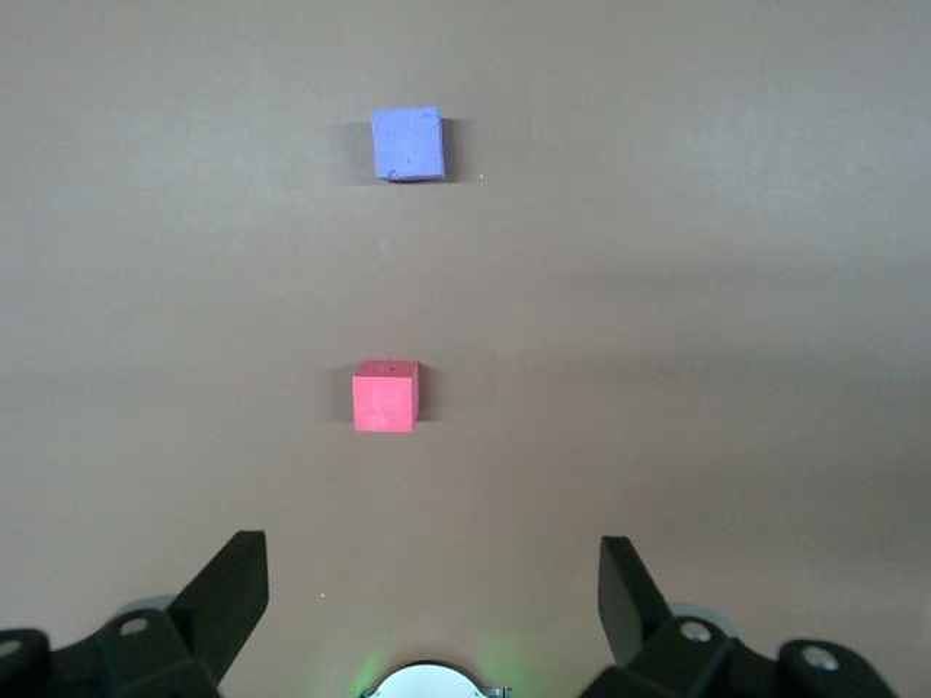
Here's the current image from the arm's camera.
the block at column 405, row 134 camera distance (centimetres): 50.8
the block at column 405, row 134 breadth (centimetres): 6.1
